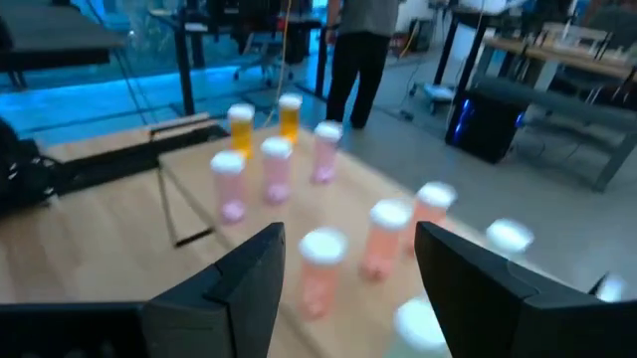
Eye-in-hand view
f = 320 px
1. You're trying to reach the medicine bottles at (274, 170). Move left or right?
left
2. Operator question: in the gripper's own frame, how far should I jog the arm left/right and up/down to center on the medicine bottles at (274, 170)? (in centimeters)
left: 5.9 centimeters; down: 4.5 centimeters
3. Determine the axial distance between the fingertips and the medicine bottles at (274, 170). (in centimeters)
approximately 19.3 centimeters
